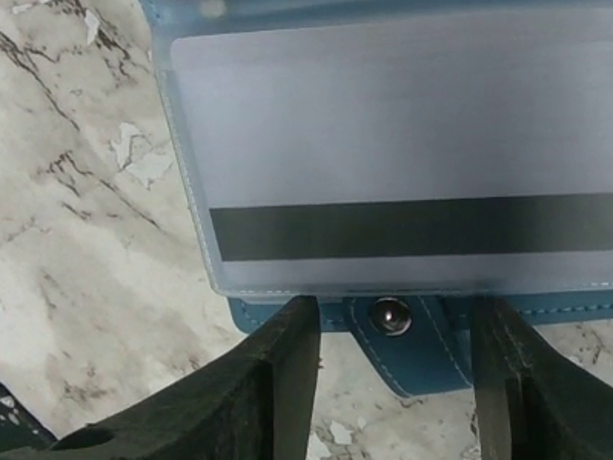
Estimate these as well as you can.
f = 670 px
[request] what is distance of point 14,356 to the camera
[A] 9.9 centimetres
[B] 20.5 centimetres
[C] 4.8 centimetres
[reply] [B]
[request] what is distance of point 394,411 to the camera
[A] 62.0 centimetres
[B] 17.9 centimetres
[C] 33.3 centimetres
[reply] [B]
[request] what is distance of point 146,262 to the camera
[A] 17.6 centimetres
[B] 35.6 centimetres
[reply] [A]
